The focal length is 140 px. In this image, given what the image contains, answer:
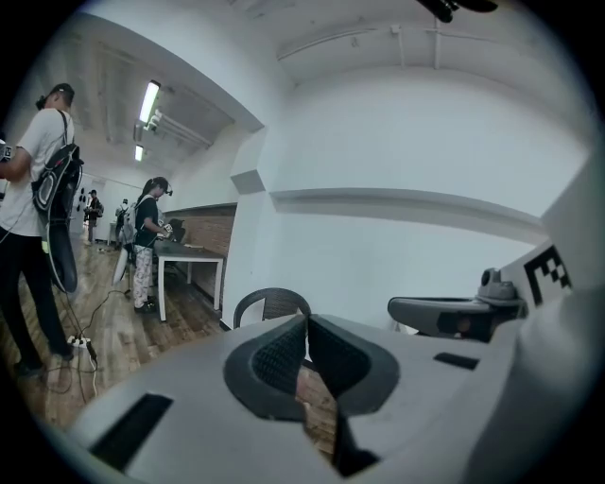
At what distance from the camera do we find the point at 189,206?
231.7cm

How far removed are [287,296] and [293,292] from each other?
2.22 inches

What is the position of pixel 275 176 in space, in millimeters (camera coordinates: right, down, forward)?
(-255, -591, 1200)

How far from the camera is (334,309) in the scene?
0.991 m

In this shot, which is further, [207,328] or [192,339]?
[207,328]

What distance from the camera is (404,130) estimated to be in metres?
0.721

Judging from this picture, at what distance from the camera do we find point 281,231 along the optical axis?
4.244ft

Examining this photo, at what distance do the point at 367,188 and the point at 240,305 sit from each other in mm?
1190

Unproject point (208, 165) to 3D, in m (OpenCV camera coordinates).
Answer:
(-1.752, -1.400, 2.146)

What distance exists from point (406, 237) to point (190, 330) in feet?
6.873

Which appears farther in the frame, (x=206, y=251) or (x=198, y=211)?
(x=198, y=211)

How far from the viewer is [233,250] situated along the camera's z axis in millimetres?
1327

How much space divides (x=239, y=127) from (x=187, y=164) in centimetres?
240.2

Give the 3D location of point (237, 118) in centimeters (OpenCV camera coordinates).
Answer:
(-62.5, -116.7, 102.2)

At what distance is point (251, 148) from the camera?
1.164 meters

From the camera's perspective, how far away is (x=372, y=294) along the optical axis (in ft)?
2.892

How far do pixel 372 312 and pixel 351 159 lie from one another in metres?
1.072

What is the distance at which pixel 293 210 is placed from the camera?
1.257 metres

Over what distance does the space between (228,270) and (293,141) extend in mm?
1416

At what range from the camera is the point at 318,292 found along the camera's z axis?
41.91 inches

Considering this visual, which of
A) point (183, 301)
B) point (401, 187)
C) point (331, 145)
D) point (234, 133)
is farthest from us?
point (234, 133)

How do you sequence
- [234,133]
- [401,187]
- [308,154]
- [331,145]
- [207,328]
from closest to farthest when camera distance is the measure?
[401,187], [331,145], [308,154], [207,328], [234,133]

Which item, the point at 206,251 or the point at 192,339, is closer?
the point at 192,339
